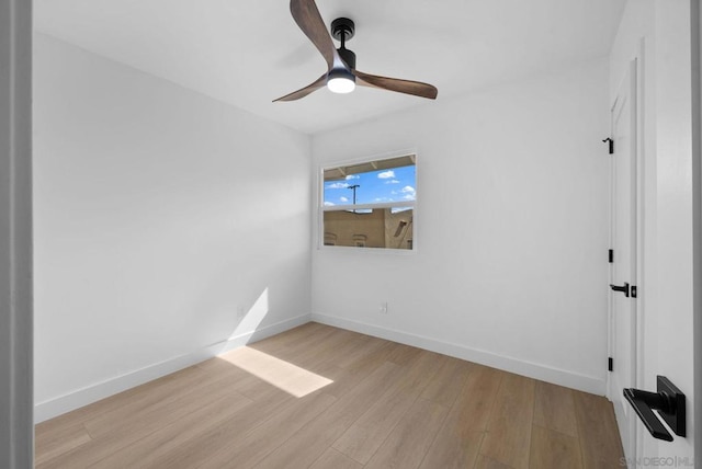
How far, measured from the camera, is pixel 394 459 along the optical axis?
5.46ft

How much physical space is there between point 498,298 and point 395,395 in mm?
1252

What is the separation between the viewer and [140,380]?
94.9 inches

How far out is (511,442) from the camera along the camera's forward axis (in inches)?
70.7

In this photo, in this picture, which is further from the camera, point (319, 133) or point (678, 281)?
point (319, 133)

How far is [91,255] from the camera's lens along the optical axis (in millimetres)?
2168

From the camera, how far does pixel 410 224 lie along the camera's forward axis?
319cm

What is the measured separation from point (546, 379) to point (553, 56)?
2.56m

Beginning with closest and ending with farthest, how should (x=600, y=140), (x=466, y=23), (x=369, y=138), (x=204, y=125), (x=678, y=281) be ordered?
(x=678, y=281)
(x=466, y=23)
(x=600, y=140)
(x=204, y=125)
(x=369, y=138)

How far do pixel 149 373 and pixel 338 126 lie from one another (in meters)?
3.18

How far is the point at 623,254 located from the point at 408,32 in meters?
1.92

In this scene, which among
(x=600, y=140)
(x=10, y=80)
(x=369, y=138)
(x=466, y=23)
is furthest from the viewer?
(x=369, y=138)

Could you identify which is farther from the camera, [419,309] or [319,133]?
[319,133]

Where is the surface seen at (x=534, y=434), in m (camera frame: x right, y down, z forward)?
(1.15, 1.25, 1.85)

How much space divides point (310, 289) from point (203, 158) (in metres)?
2.09

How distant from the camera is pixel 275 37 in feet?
6.65

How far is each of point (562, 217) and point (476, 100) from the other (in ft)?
4.25

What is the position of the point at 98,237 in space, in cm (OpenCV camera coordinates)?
(-187, 2, 220)

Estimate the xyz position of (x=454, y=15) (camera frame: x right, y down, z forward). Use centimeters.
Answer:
(64, -134, 182)

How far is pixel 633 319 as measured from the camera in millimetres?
1472

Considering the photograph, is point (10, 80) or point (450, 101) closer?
point (10, 80)

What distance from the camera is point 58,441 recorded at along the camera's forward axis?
5.89 feet

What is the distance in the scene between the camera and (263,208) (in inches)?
134
